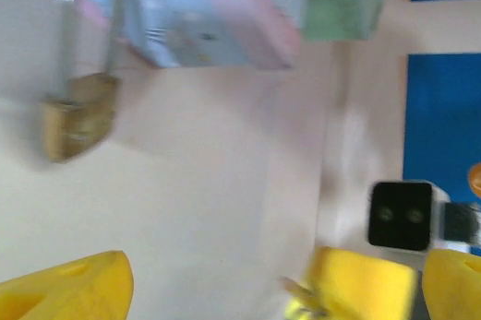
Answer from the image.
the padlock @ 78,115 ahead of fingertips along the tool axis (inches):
1.8
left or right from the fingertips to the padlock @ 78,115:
left
